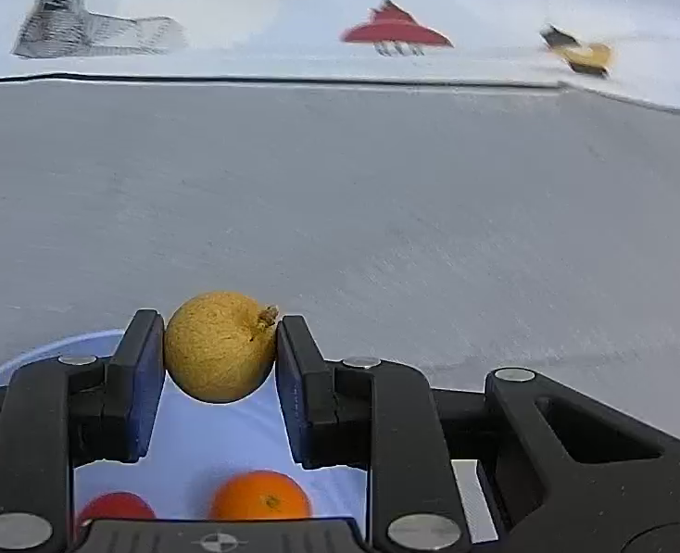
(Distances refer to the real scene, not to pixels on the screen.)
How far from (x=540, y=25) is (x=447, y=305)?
0.291 metres

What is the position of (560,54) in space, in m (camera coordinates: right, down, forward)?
(0.169, -0.158, 0.479)

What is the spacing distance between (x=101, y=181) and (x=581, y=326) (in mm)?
271

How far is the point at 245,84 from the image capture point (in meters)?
0.431

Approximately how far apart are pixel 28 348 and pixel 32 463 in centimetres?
25.6

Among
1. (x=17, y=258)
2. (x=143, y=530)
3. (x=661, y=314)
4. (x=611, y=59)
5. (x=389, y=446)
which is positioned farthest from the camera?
(x=611, y=59)

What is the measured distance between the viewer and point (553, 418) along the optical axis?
92 millimetres

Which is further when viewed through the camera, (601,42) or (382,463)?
(601,42)

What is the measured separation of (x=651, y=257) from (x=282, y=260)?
0.215m

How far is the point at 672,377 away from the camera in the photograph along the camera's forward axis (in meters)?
0.332

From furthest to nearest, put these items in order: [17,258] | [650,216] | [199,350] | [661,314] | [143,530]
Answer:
[650,216] → [661,314] → [17,258] → [199,350] → [143,530]

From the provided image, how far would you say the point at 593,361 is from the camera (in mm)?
334

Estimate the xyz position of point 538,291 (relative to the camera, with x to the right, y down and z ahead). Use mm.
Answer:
(105, 10, 357)

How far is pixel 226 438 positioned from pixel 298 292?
3.47 inches

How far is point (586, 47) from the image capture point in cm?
48.3

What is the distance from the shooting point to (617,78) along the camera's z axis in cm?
46.9

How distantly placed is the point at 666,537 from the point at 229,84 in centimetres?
41.1

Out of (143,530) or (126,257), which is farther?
(126,257)

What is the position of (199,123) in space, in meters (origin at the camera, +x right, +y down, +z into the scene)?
(-0.084, -0.092, 0.405)

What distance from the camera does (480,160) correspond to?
412 mm

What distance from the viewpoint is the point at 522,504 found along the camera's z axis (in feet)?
0.258

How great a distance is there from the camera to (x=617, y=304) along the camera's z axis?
1.171ft

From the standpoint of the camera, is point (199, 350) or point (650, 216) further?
point (650, 216)
